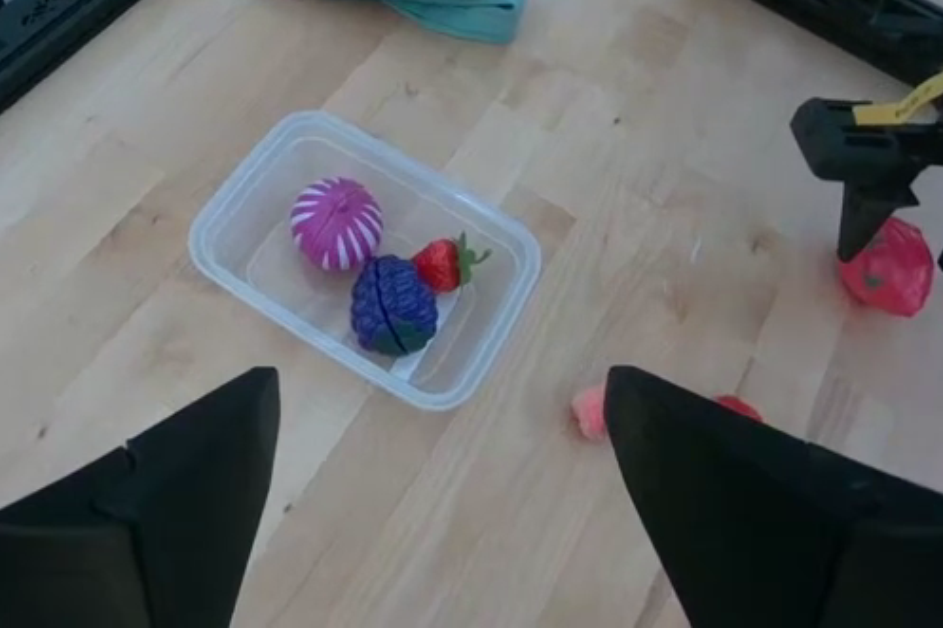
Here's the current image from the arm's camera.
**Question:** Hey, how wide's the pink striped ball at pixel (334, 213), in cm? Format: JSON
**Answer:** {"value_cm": 5.3}

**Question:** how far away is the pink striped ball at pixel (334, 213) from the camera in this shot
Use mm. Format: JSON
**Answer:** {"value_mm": 350}

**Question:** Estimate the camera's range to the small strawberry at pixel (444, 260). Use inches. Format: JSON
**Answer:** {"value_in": 14.2}

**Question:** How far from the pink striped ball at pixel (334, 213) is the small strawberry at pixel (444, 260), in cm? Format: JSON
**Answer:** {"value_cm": 7.0}

